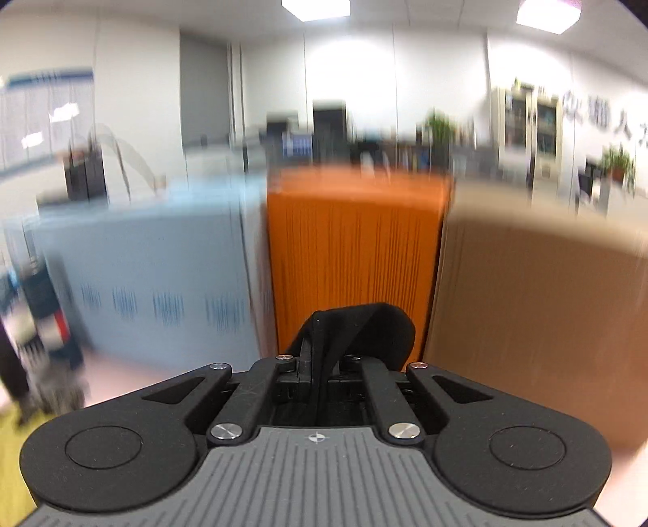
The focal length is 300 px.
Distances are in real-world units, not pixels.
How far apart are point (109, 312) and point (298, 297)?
0.31 metres

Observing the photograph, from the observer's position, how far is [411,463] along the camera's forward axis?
0.153 ft

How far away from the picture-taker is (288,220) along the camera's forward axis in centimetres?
31.7

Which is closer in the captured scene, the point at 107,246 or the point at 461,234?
the point at 461,234

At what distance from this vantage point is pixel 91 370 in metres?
0.41

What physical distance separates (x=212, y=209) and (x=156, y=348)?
253 mm

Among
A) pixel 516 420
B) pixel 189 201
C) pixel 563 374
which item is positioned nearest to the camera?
pixel 516 420

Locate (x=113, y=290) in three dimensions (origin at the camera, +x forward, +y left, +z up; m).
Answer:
(0.367, 0.297, -0.023)

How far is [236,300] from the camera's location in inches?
13.25

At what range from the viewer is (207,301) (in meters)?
0.34

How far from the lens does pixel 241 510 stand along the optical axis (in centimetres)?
3.6

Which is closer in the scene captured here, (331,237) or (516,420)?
(516,420)

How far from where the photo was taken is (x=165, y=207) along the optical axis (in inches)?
11.84

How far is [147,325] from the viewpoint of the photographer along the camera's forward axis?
383 millimetres

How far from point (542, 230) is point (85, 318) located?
644mm

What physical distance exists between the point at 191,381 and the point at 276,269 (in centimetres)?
27.9

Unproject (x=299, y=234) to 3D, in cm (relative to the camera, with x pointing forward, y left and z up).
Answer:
(31.6, 1.7, 4.2)
